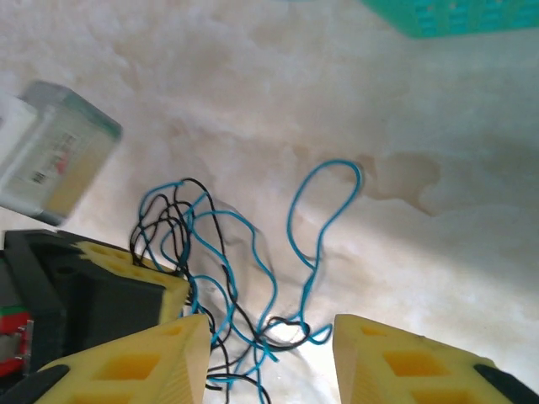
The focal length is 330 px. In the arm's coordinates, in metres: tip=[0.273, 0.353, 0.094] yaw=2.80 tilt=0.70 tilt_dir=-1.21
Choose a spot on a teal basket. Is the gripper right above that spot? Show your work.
Teal basket: at (419, 18)
Where the gripper would land: (350, 283)
Offset right in the picture ≈ 0.038 m
Offset up in the picture ≈ 0.108 m
Picture right, in the arm's axes = (cos(yaw), sin(yaw)) = (cos(2.80), sin(2.80)) = (-0.942, 0.335)
Picture up, in the arm's axes = (-sin(yaw), cos(yaw)) = (-0.335, -0.942)
Move = offset right · picture right + offset up · picture up = 0.038 · (-0.942, 0.335) + 0.108 · (-0.335, -0.942) = (-0.072, -0.089) m
New position = tip + move = (0.273, 0.353) + (-0.072, -0.089) = (0.201, 0.264) m
Distance to move = √((-0.072)² + (-0.089)²) = 0.114 m
Lined up (within 0.02 m)? 0.114 ≥ 0.02, so no
